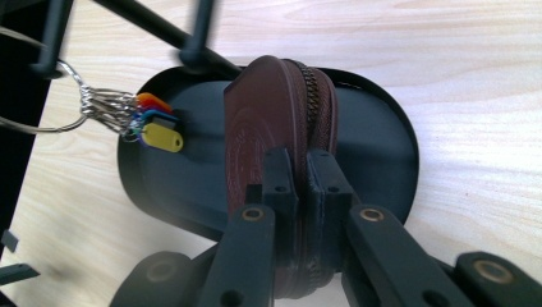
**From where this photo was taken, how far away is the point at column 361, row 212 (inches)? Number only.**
2.9

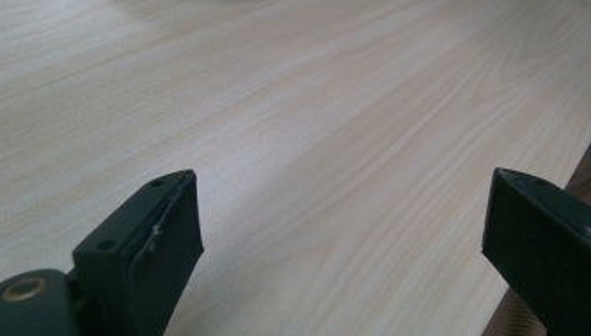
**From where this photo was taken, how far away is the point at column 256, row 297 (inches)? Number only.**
5.5

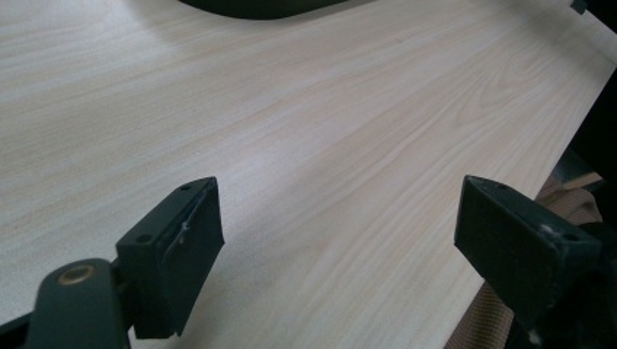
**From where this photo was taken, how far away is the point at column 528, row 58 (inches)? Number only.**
12.2

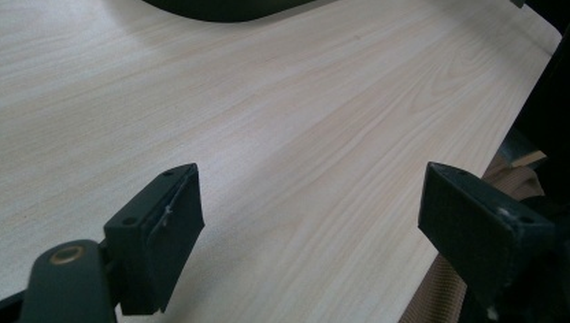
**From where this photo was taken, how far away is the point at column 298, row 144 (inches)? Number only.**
7.2

